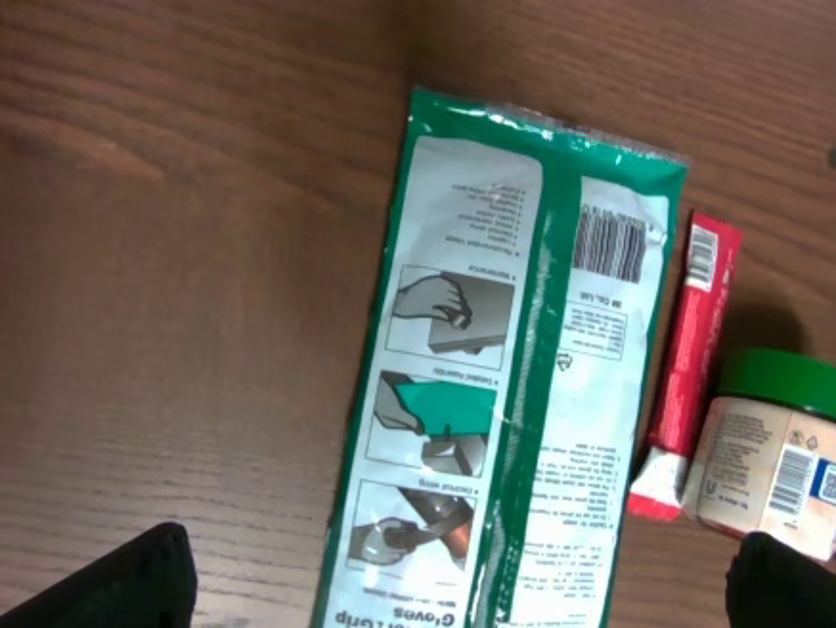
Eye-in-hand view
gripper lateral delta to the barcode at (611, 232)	right by 6.7 centimetres
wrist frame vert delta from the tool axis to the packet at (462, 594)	down by 14.3 centimetres
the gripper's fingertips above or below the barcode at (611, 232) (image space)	below
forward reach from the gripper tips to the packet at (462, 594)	12.4 centimetres
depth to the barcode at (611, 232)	29.4 centimetres
